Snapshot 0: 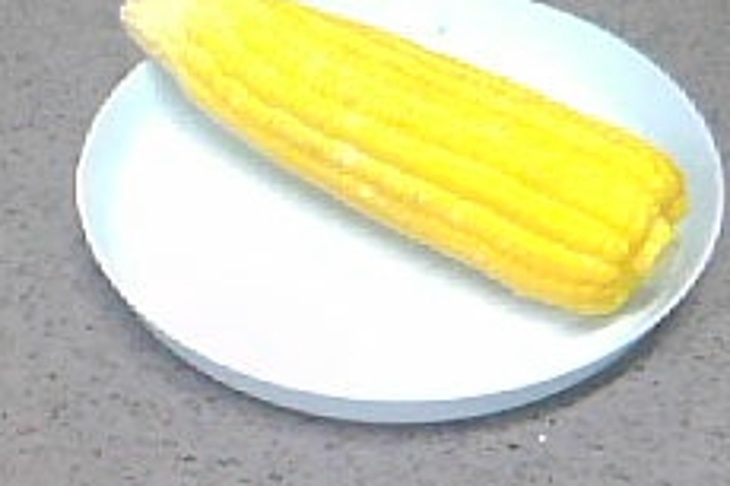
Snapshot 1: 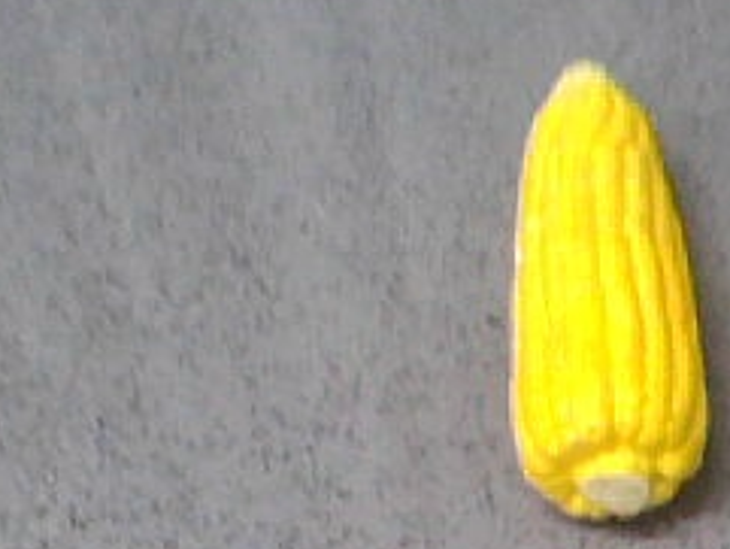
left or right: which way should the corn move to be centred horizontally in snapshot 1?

left

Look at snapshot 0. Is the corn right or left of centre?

right

